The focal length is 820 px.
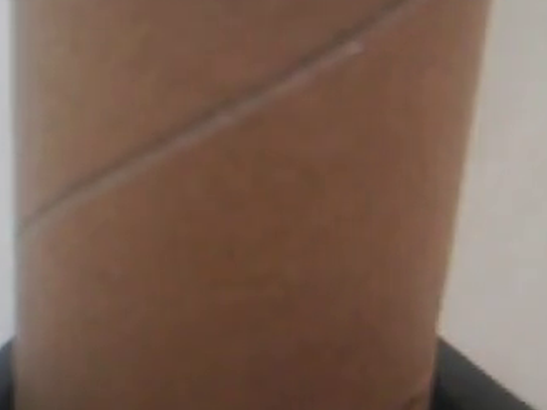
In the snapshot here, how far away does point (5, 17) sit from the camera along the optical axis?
0.41 m

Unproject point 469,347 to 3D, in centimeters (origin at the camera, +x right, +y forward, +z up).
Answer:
(8.5, 36.6, -6.2)

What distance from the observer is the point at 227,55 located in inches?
2.89

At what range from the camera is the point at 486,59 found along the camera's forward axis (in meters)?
0.36

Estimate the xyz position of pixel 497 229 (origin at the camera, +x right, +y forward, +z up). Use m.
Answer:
(0.094, 0.355, -0.010)

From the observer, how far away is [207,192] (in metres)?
0.08

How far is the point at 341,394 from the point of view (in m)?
0.09

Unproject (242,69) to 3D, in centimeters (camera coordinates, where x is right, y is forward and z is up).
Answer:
(-0.3, 7.4, 1.2)

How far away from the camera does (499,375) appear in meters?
0.35

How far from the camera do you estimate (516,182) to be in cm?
34.8

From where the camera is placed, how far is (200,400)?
0.266 ft

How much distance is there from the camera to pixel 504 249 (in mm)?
352
